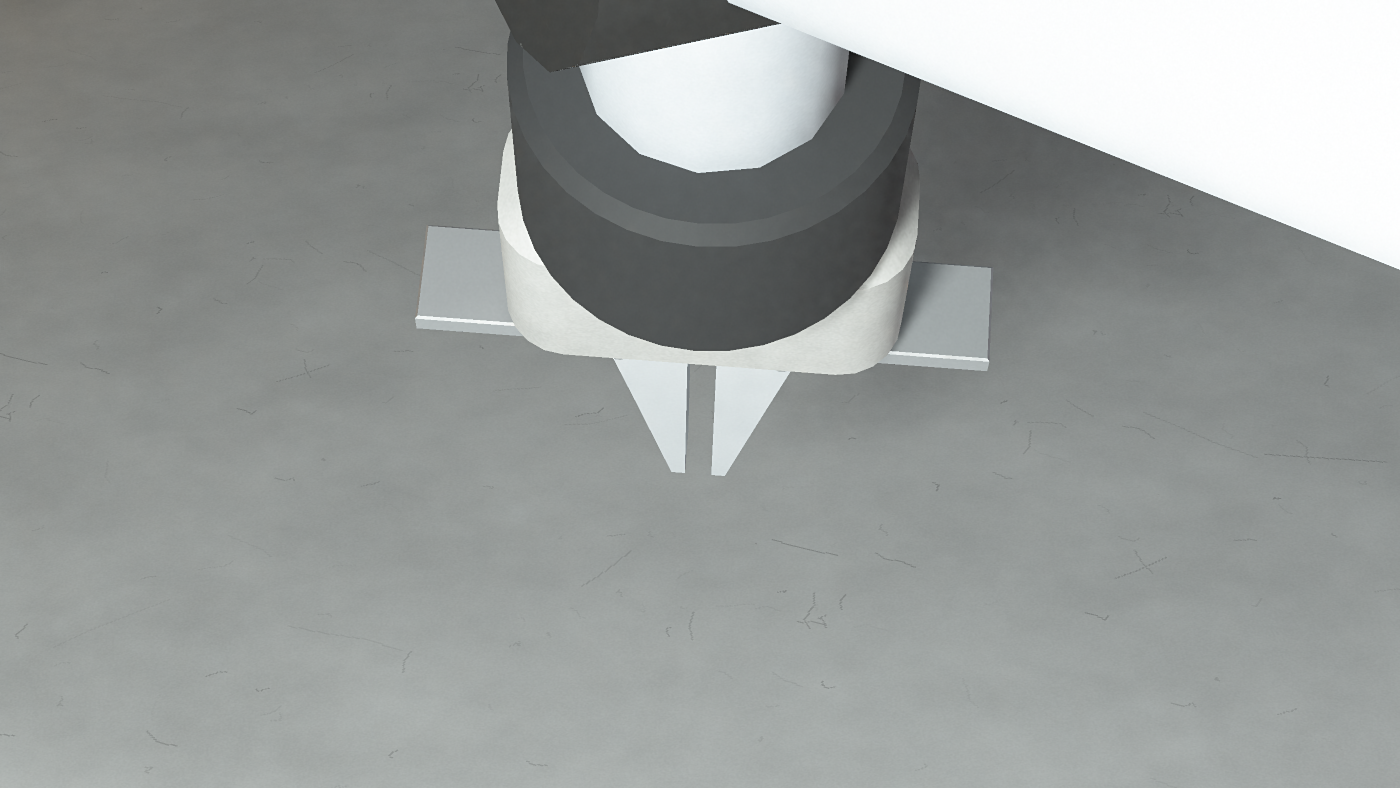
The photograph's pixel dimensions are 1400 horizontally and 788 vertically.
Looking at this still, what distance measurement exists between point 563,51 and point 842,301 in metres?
0.123

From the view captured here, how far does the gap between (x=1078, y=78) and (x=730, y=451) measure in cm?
33.5

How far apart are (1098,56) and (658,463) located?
2.062 feet

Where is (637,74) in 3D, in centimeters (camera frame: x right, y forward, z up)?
(-1.0, 50.3, 5.3)

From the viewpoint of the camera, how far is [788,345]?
60.7 centimetres

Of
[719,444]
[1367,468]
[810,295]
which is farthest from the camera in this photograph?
[1367,468]

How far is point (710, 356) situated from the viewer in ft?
2.019

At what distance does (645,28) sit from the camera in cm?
45.4

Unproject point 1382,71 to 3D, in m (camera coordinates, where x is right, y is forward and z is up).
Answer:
(0.073, 0.323, 0.035)

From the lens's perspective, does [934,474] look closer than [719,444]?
No

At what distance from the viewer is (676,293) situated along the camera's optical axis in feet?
1.787

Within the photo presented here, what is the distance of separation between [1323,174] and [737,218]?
198 millimetres

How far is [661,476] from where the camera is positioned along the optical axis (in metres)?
0.978

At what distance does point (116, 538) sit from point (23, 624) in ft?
0.173

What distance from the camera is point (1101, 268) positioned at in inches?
43.23

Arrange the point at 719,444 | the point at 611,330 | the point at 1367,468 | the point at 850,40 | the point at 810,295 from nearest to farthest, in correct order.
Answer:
the point at 850,40 → the point at 810,295 → the point at 611,330 → the point at 719,444 → the point at 1367,468

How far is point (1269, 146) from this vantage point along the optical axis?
34.2 cm

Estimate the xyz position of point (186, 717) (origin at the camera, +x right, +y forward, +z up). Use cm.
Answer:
(-14.8, 86.8, -9.3)

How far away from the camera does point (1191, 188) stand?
45.48 inches

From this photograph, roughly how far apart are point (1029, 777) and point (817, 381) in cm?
23.7

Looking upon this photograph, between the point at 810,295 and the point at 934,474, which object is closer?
the point at 810,295

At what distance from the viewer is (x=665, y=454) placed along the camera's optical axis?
704 millimetres
